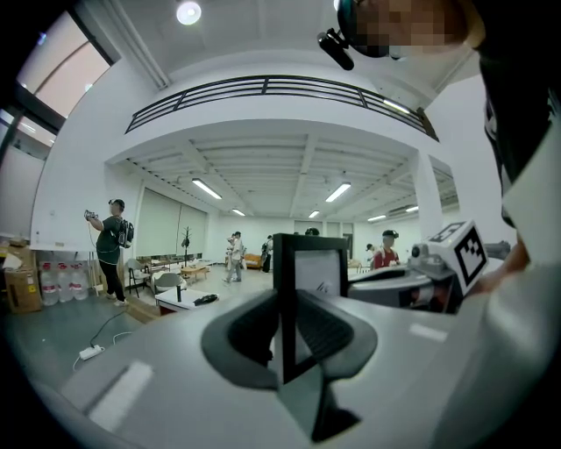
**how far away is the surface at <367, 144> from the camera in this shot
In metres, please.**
1.355 m

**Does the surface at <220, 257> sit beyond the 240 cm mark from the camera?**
Yes

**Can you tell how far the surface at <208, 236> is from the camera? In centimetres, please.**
543.0 cm

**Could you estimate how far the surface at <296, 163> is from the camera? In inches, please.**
93.4 in

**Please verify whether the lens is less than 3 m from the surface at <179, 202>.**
No

